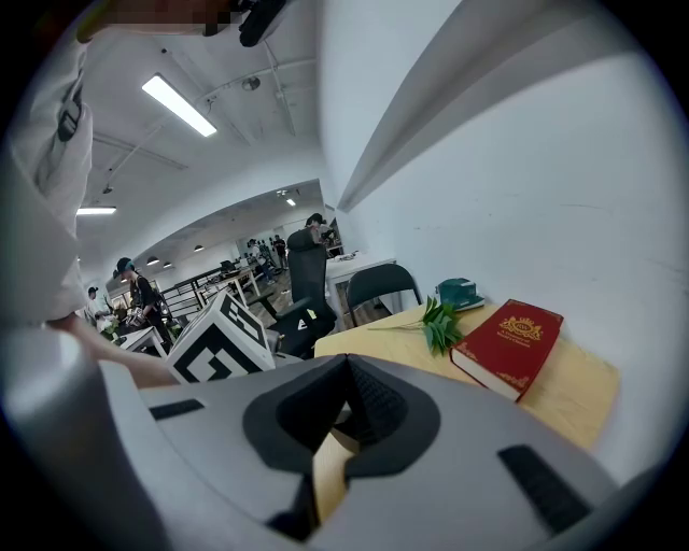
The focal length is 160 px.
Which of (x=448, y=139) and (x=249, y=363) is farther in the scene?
(x=448, y=139)

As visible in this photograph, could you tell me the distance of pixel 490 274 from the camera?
1.454 ft

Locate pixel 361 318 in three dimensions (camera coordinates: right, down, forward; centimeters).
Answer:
(16.8, 53.3, 199.4)

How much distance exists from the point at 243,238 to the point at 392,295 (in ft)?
14.288

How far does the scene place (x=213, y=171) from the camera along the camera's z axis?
2.423 m

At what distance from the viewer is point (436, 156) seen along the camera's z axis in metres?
0.514

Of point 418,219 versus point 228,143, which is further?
point 228,143

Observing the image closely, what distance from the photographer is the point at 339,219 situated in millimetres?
3036

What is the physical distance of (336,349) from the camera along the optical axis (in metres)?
0.491

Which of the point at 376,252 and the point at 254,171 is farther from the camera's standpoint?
the point at 254,171

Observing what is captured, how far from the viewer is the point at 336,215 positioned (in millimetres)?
3062

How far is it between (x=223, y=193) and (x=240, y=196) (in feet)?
1.360

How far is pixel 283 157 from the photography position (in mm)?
2618

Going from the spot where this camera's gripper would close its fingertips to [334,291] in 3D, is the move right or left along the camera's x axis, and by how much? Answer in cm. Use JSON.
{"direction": "left", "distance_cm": 10.1}

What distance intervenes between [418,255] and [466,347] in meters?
0.693

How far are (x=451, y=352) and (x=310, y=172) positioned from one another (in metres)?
3.382

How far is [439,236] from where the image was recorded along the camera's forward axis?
0.668 meters

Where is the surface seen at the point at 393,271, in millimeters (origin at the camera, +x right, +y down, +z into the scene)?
(298, -25, 1035)

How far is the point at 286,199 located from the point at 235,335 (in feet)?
15.011

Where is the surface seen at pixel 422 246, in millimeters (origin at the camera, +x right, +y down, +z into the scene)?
(412, -158, 842)

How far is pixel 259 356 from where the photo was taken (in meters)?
0.105

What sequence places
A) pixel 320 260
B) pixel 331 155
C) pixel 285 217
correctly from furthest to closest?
1. pixel 285 217
2. pixel 331 155
3. pixel 320 260

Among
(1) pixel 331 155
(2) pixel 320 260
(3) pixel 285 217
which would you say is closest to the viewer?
(2) pixel 320 260

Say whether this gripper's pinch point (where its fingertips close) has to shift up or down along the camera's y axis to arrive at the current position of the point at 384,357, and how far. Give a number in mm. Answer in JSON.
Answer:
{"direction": "down", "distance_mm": 167}

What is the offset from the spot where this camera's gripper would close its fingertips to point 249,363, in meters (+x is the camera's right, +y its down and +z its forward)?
(-0.065, 0.011, -0.006)

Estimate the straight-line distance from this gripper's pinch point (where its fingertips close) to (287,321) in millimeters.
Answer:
1412

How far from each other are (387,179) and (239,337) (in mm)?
1204
